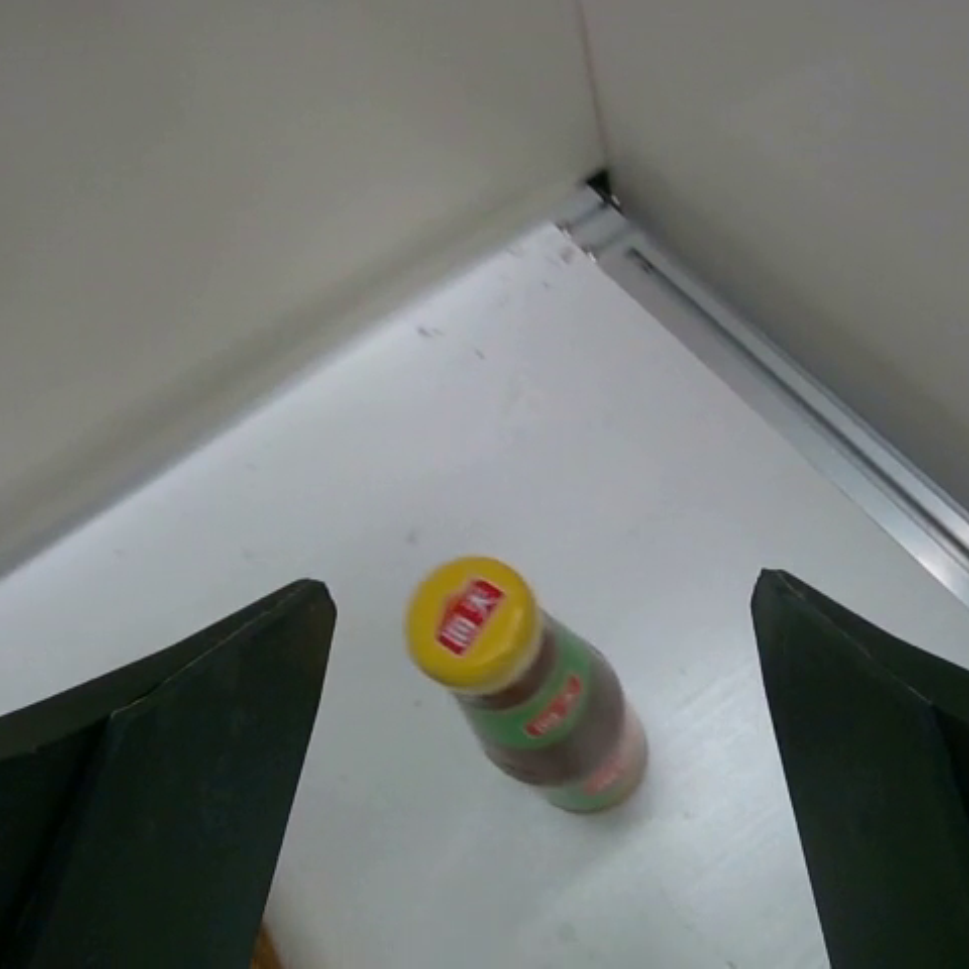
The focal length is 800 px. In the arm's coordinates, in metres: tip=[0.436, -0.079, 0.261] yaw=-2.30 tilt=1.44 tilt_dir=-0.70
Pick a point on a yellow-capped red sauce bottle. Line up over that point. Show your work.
Yellow-capped red sauce bottle: at (548, 711)
Spot straight below the gripper: (673, 814)
Offset right in the picture ≈ -0.019 m
Offset up in the picture ≈ 0.003 m
Picture right, in the arm's axes = (cos(yaw), sin(yaw)) = (cos(-2.30), sin(-2.30)) = (-0.666, -0.746)
Picture up, in the arm's axes = (-sin(yaw), cos(yaw)) = (0.746, -0.666)
Move = offset right × picture right + offset up × picture up = -0.019 × (-0.666, -0.746) + 0.003 × (0.746, -0.666) = (0.015, 0.012) m
Target = tip + move = (0.436, -0.079) + (0.015, 0.012) = (0.451, -0.067) m
Distance to move = √(0.015² + 0.012²) = 0.019 m
Already lined up (within 0.02 m)? 0.019 < 0.02, so yes
